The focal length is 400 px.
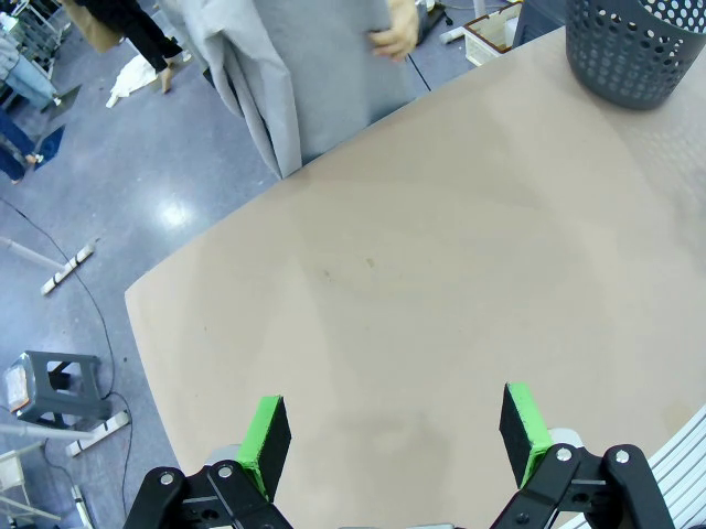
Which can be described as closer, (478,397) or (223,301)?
(478,397)

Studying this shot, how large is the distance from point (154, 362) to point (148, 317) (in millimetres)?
71

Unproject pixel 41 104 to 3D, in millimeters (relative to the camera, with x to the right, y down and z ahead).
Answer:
(-2596, -1376, 2392)

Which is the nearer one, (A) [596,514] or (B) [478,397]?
(A) [596,514]

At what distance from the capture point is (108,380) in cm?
153.7

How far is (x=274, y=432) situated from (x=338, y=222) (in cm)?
42.2

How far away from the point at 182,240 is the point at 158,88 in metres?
1.17

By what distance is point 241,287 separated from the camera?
0.53m

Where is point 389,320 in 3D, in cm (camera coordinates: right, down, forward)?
(4.5, 6.1, 46.7)

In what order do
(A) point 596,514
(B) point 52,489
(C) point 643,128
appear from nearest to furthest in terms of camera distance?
(A) point 596,514 < (C) point 643,128 < (B) point 52,489

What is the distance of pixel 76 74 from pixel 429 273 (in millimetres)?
3665

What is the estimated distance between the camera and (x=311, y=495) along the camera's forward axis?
1.381 ft

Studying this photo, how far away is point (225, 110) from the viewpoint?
1851 mm

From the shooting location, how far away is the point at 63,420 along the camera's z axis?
1.50 metres

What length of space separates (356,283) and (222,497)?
0.41 meters

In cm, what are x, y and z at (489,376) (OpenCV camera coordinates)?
(15.3, 12.1, 41.8)

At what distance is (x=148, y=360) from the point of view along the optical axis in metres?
0.53

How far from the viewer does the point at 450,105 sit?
0.54 meters

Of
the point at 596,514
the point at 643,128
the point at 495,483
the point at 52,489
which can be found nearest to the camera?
the point at 596,514

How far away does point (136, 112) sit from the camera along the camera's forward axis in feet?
6.80

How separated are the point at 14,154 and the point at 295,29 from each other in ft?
10.27

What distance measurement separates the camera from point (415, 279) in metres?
0.47

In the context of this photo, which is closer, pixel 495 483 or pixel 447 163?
pixel 495 483
